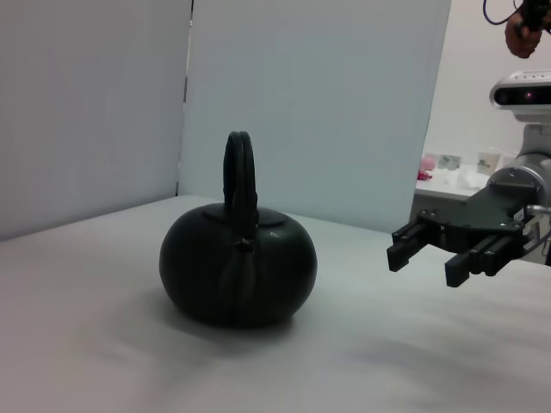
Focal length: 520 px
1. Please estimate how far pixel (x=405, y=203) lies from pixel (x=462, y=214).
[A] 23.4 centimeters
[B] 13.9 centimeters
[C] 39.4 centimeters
[C] 39.4 centimeters
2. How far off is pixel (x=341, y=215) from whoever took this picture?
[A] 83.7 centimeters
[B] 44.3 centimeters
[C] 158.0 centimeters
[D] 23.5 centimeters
[A] 83.7 centimeters
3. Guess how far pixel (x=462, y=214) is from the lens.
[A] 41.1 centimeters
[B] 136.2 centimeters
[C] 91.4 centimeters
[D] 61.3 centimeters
[A] 41.1 centimeters
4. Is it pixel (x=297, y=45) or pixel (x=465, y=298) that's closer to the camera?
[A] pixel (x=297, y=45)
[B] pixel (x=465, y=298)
[B] pixel (x=465, y=298)
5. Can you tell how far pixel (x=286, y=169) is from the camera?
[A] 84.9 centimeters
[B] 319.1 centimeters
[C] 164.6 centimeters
[A] 84.9 centimeters
